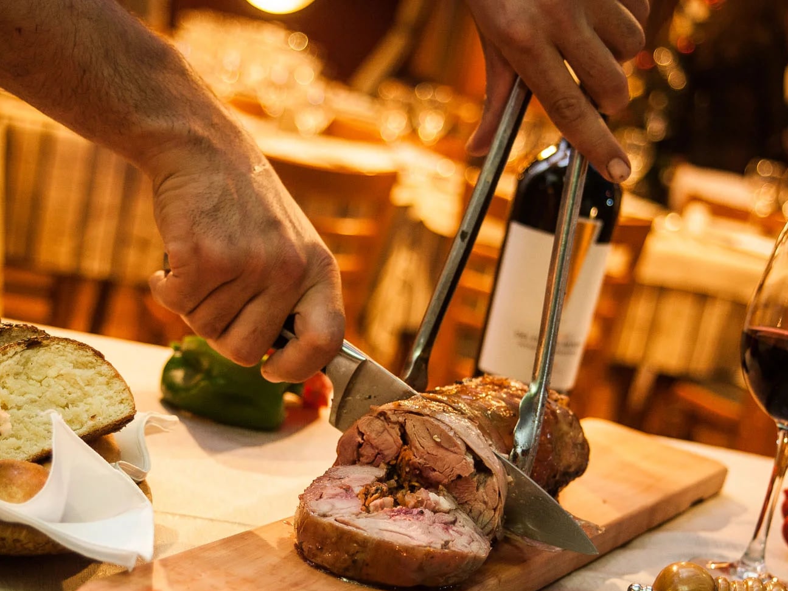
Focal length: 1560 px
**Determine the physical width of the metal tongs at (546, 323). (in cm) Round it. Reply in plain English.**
The breadth of the metal tongs at (546, 323) is about 8 cm.

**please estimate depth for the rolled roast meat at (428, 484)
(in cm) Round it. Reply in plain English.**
From where the picture was taken, the rolled roast meat at (428, 484) is about 85 cm away.

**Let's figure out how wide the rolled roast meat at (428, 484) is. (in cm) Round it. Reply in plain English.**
The real width of the rolled roast meat at (428, 484) is roughly 10 cm.

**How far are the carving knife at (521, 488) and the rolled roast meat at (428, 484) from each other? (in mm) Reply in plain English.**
In the real scene, the carving knife at (521, 488) and the rolled roast meat at (428, 484) are separated by 59 mm, point to point.

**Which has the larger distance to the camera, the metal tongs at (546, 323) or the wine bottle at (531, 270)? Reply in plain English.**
Between the metal tongs at (546, 323) and the wine bottle at (531, 270), the more distant from the lens is the wine bottle.

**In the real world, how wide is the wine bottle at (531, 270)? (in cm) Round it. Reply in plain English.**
The estimated width of the wine bottle at (531, 270) is 8 cm.

